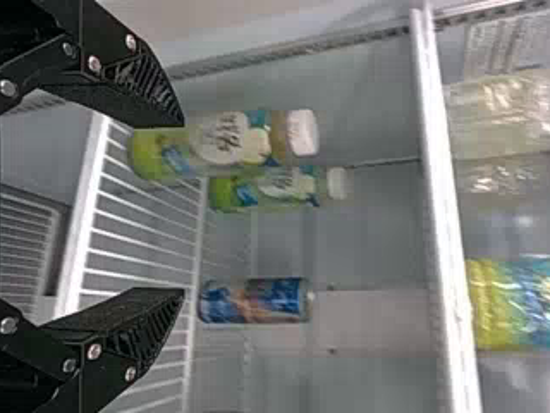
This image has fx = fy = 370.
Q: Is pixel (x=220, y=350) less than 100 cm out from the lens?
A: yes
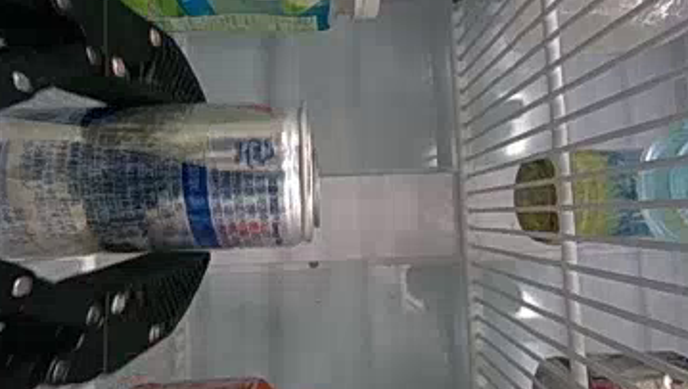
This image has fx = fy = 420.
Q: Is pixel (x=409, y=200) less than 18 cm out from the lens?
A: no
